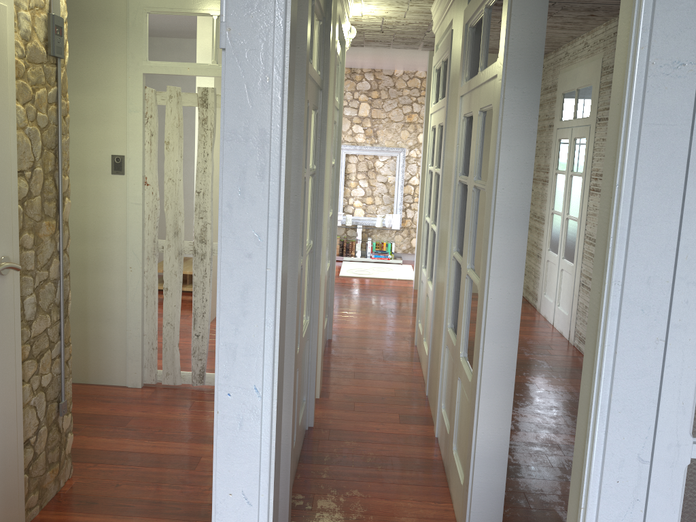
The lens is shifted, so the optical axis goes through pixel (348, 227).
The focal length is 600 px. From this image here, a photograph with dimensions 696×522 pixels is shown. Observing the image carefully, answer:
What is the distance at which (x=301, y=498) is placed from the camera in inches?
119

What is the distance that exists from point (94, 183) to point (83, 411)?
1.50 meters

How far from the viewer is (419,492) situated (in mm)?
3132

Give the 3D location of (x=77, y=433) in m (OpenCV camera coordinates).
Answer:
(-1.60, 1.22, 3.57)

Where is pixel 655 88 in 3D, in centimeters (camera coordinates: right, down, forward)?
(59, -27, 115)

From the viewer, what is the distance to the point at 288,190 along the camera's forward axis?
130cm

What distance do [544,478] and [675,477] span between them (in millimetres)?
2270

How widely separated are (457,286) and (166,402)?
6.87 feet

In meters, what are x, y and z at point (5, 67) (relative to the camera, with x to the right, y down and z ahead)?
(-1.32, -0.62, 2.32)

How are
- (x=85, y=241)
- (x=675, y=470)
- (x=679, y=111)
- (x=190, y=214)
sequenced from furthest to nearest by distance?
(x=190, y=214)
(x=85, y=241)
(x=675, y=470)
(x=679, y=111)

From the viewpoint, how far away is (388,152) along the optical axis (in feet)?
31.2

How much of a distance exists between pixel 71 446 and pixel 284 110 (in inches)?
119

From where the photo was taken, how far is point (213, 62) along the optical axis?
3955 millimetres

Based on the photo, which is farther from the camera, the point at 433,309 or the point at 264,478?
the point at 433,309

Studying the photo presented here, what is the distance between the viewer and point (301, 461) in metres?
3.39

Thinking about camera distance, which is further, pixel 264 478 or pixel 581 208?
pixel 581 208

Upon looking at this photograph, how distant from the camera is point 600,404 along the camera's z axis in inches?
49.3

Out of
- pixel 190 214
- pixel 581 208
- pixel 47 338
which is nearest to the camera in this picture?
pixel 47 338

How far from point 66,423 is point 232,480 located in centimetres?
214

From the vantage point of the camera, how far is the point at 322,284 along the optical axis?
413 centimetres

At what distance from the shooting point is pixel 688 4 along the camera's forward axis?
3.72 feet

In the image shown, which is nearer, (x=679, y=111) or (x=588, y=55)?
(x=679, y=111)

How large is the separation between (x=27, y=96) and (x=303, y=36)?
120cm
